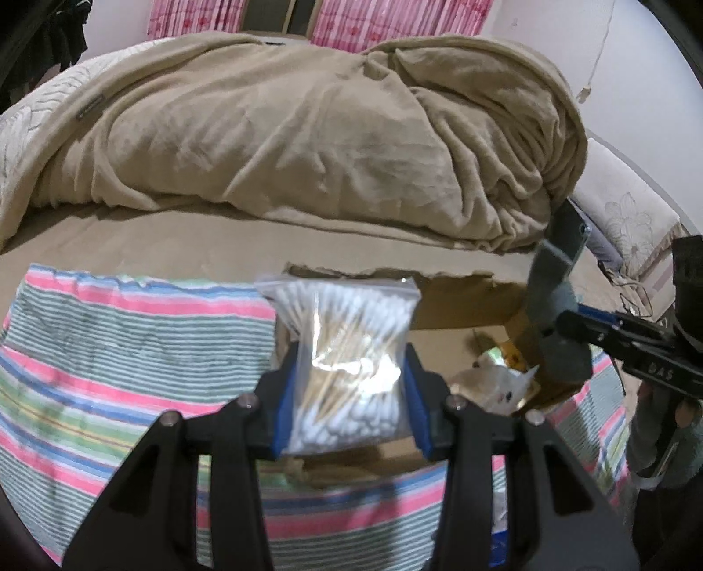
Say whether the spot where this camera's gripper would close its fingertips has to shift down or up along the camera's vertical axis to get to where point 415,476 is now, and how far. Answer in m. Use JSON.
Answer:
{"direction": "down", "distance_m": 0.105}

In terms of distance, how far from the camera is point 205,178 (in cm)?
27.6

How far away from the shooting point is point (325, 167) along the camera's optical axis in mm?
303

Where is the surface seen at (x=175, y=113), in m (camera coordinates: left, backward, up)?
(0.207, -0.220, 0.202)

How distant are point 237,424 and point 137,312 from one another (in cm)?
17.4

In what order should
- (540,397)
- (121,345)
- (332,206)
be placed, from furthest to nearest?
1. (332,206)
2. (540,397)
3. (121,345)

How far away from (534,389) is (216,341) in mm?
274

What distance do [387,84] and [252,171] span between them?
30.8 centimetres

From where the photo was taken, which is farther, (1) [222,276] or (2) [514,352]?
(1) [222,276]

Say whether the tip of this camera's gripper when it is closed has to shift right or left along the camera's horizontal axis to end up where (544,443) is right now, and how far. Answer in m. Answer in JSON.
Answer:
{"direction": "right", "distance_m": 0.054}

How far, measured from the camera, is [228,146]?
0.256 metres

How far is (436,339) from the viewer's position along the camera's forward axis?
0.241m

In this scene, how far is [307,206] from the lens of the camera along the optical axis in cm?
33.6

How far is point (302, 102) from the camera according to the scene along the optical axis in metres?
0.275

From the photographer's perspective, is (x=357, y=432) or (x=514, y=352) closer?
(x=357, y=432)

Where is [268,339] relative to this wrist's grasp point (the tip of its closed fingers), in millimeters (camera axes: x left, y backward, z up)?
(61, -63, -6)

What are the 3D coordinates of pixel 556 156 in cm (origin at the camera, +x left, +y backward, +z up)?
(-40.3, -36.5, 25.1)

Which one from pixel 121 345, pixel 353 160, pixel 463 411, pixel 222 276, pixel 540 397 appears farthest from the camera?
pixel 353 160

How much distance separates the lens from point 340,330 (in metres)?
0.103

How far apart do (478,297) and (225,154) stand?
307mm

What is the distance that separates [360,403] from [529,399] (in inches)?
7.70

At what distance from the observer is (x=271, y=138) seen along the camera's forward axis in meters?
0.266

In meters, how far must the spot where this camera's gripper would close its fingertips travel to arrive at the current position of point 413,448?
0.104

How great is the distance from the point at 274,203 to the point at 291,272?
0.196 m

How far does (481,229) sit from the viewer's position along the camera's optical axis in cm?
41.0

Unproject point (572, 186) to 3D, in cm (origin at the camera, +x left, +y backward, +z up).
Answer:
(-50.8, -42.8, 22.3)

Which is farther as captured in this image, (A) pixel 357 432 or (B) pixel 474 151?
(B) pixel 474 151
